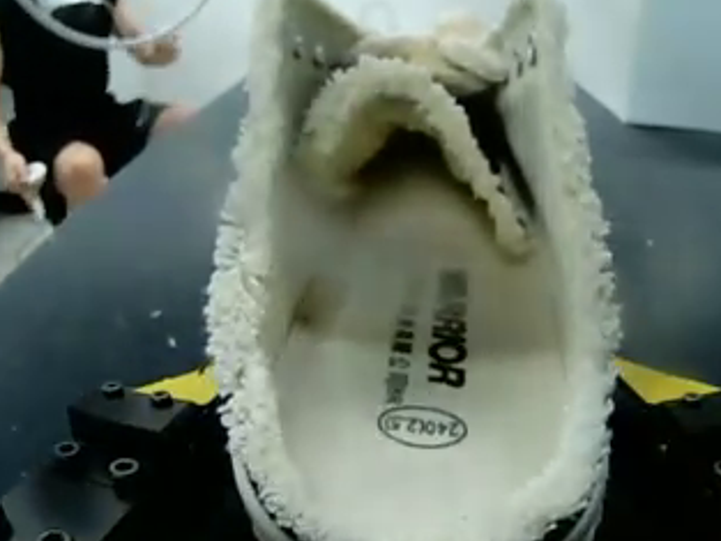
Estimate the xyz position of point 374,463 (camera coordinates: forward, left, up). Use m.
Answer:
(0.082, -0.002, -0.034)

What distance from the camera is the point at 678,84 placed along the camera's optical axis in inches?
12.25

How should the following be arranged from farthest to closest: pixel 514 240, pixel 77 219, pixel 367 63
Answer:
pixel 77 219 > pixel 514 240 > pixel 367 63

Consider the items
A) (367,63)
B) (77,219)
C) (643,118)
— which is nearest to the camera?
(367,63)

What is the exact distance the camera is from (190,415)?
8.3 cm

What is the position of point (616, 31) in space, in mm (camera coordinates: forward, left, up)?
(336, -214, 199)

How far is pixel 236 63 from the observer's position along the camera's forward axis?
1558mm

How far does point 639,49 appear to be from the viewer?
30.4cm

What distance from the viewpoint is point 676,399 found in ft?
0.231

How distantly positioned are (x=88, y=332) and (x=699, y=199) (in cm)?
29.9

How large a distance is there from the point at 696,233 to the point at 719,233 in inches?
0.59

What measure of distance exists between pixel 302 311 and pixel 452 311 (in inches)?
1.53

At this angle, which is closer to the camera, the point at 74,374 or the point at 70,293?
the point at 74,374

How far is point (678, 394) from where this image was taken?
0.074m

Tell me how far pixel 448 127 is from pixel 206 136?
10.16 inches

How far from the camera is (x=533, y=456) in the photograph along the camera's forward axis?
0.079m

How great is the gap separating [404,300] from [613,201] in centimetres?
15.6

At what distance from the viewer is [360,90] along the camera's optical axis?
0.119 metres

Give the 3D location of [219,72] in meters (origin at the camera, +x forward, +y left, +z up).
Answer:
(1.584, 0.517, 0.678)

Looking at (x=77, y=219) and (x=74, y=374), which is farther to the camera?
(x=77, y=219)

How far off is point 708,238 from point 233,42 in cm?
165.2

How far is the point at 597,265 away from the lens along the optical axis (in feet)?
0.275
